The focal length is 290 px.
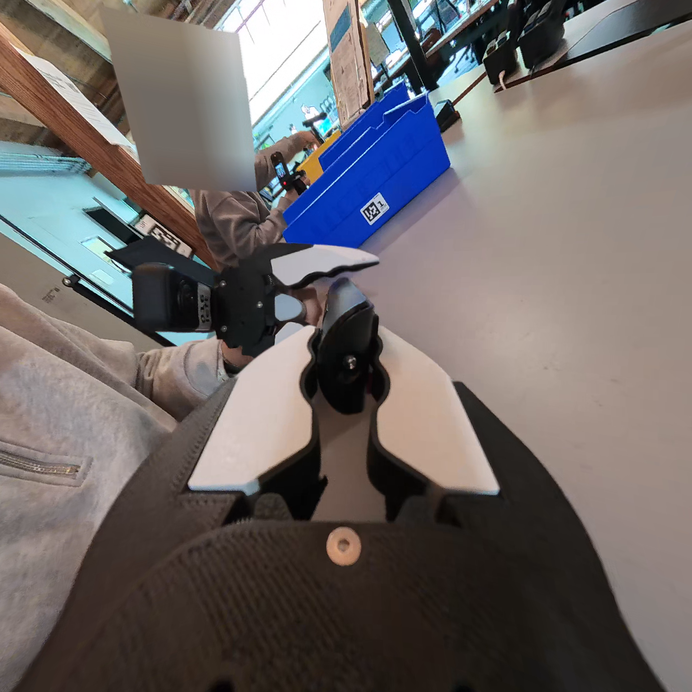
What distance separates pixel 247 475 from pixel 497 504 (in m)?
0.055

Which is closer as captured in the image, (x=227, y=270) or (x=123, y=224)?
(x=227, y=270)

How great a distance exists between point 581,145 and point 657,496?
318 millimetres

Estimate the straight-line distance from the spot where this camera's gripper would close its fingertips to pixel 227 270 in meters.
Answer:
0.169

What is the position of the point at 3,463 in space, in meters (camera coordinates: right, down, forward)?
(-0.242, 0.083, 0.205)

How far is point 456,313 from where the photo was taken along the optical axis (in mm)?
244

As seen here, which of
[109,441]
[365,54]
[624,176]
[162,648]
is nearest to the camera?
[162,648]

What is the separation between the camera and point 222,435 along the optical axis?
0.075m

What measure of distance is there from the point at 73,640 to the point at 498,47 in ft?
2.745

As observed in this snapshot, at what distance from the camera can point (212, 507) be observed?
0.196 ft

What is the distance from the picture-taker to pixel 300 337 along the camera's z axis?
0.387 feet

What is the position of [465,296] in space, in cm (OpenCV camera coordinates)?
(10.3, -4.2, 24.9)

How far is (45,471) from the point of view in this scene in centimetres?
22.0

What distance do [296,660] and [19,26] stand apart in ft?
18.123

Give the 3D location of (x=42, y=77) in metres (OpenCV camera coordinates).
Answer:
(-1.346, -1.189, 1.287)

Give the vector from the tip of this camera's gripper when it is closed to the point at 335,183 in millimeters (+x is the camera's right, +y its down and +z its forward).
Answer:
(-16, -232, 281)

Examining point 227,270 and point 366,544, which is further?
point 227,270

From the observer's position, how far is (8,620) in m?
0.158

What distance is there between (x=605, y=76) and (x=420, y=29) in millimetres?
5215

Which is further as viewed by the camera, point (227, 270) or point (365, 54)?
point (365, 54)

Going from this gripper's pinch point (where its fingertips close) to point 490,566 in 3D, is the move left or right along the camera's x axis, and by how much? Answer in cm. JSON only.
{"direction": "right", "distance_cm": 2.5}

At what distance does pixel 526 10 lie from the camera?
5.067ft

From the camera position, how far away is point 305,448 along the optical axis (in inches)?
2.85

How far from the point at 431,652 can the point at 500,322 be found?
20.5 cm

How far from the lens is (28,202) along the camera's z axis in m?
3.562

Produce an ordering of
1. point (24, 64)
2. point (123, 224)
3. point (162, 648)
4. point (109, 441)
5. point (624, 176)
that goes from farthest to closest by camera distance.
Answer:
point (123, 224) > point (24, 64) > point (109, 441) > point (624, 176) > point (162, 648)

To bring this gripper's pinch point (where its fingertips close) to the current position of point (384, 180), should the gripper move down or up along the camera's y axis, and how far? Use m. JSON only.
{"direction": "up", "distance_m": 0.246}
